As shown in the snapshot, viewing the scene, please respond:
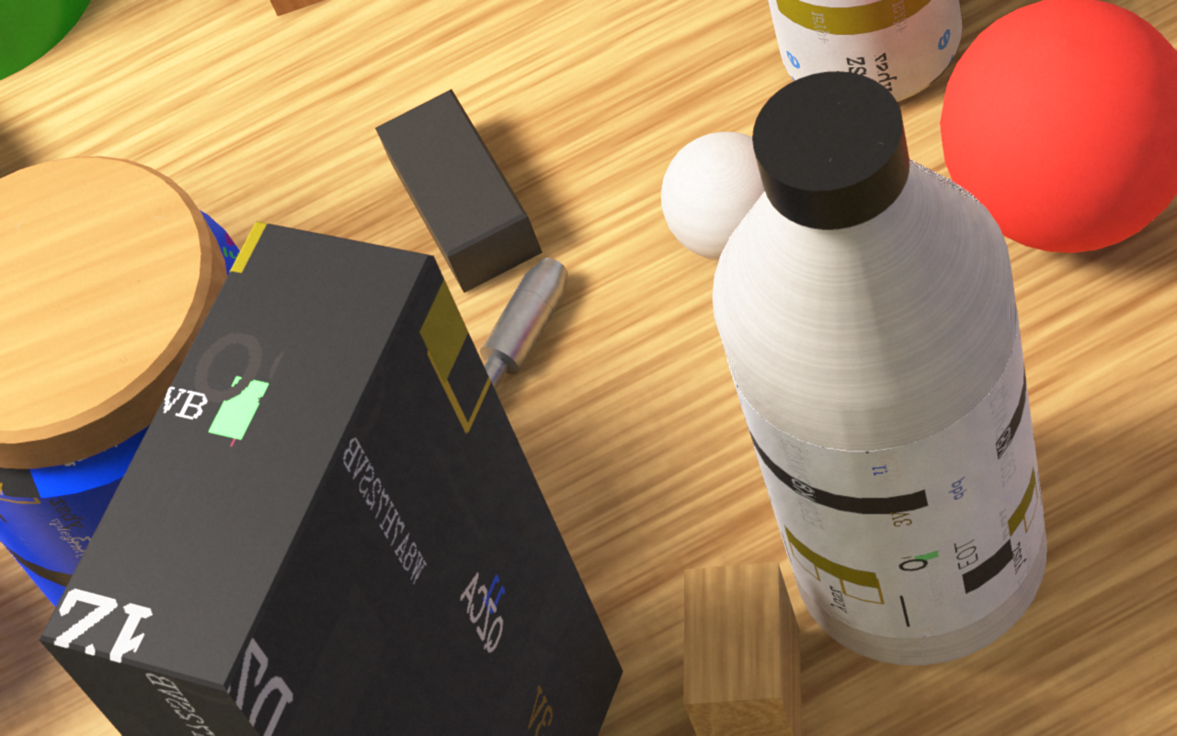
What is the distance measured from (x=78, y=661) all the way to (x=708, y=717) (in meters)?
0.183

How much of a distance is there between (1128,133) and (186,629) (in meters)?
0.292

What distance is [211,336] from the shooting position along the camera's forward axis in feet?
1.585

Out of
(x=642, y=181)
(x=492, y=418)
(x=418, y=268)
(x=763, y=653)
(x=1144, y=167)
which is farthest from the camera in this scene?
(x=642, y=181)

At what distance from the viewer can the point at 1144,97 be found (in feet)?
2.048

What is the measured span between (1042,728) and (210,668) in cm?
23.9

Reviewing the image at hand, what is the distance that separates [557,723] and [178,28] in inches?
11.89

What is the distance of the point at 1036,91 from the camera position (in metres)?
0.625

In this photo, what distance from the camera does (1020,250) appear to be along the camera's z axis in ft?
2.221

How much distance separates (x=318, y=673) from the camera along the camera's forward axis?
18.57 inches

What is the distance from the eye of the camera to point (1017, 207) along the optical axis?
25.07 inches

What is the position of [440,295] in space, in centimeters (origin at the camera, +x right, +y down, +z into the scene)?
(-2.9, -1.4, 49.0)

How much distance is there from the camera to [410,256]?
1.586 ft

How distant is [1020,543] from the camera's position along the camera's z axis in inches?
23.31

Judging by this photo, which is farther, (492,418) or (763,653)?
(763,653)

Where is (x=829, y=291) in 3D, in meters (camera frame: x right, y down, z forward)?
(0.049, -0.016, 0.507)

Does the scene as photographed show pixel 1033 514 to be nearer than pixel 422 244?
Yes

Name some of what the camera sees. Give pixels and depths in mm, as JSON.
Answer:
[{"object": "bottle", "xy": [882, 380], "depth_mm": 515}, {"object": "plug", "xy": [523, 319], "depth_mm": 686}]
